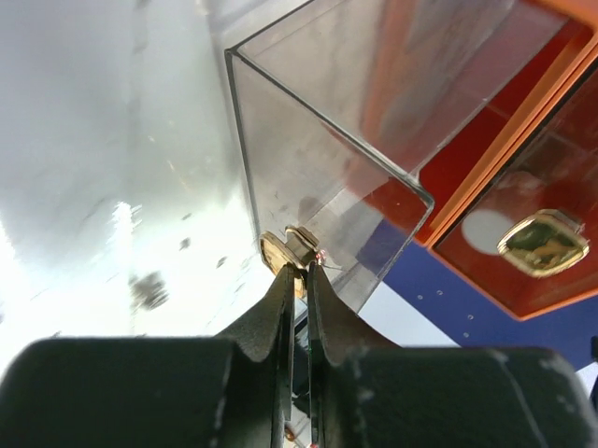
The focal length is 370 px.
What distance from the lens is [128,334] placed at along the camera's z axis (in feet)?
0.556

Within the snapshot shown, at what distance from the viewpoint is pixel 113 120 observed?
0.090 metres

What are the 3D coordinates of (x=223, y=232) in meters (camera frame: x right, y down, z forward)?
(-0.039, 0.004, 0.177)

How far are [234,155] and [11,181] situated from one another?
2.90 inches

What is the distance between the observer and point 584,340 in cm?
43.7

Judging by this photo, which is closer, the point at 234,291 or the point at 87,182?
the point at 87,182

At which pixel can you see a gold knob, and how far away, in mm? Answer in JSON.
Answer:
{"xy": [541, 243], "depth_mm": 159}

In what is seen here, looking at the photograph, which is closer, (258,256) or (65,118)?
(65,118)

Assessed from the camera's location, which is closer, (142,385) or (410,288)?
(142,385)

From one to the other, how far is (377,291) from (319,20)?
2.512 feet

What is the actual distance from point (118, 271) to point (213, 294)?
0.092 meters

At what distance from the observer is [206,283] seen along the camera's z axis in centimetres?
20.1

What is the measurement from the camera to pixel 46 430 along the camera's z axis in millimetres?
29

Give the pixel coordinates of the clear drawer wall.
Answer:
(317, 120)

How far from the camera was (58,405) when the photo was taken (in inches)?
1.19

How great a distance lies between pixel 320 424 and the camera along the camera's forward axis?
6.4 cm

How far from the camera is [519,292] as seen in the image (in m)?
0.213

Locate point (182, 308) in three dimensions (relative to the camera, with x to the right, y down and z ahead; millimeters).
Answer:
(-66, 45, 198)
